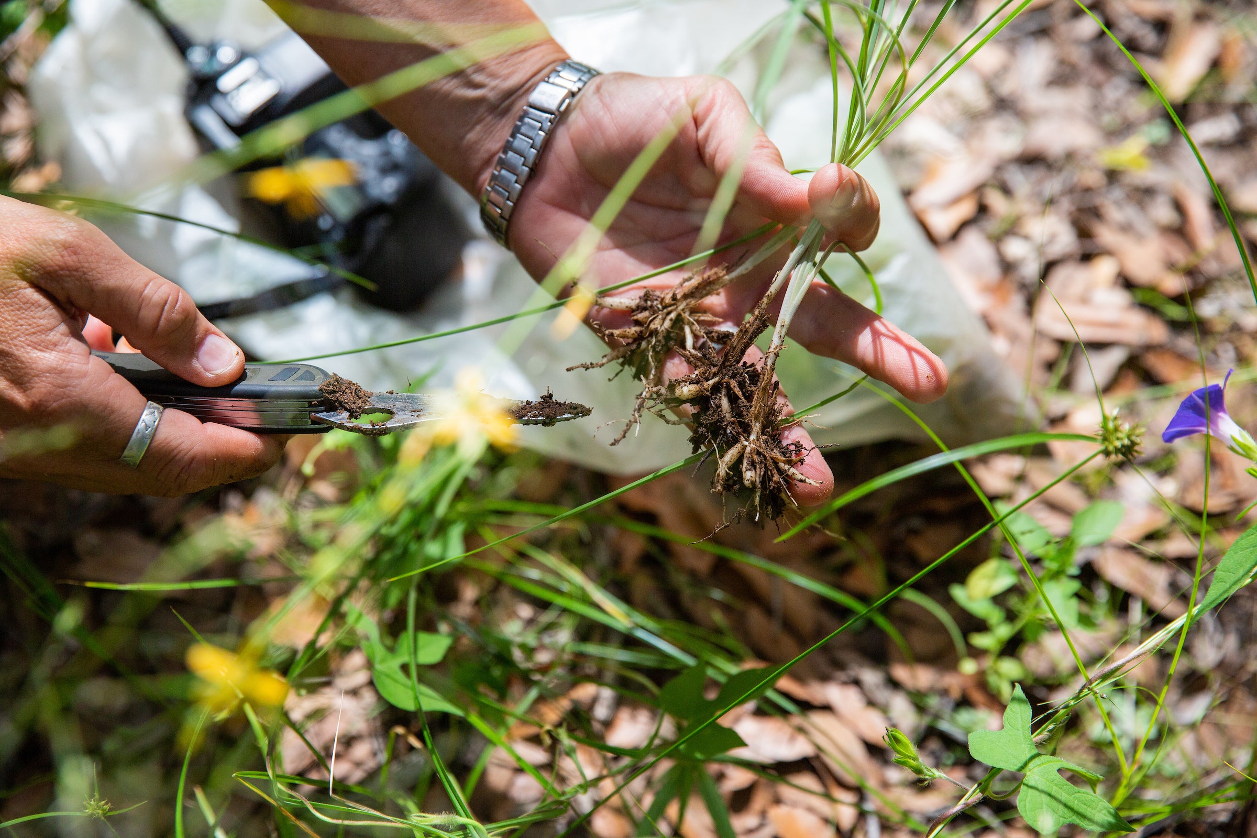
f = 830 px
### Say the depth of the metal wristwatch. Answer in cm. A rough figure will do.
27

